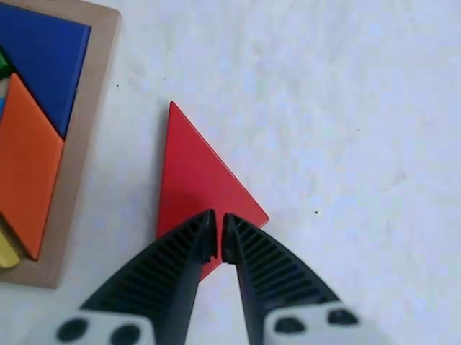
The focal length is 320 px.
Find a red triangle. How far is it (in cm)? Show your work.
Location: (195, 173)
Edge pixels: (158, 214), (222, 161)
Apparent size = √((222 − 158)² + (214 − 161)²) = 83 px
True size ≈ 3.6 cm
Depth = focal length × true size / apparent size = 320 × 3.6 / 83 = 13.9 cm
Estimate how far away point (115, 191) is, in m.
0.14
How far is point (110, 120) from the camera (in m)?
0.14
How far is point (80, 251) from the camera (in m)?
0.14
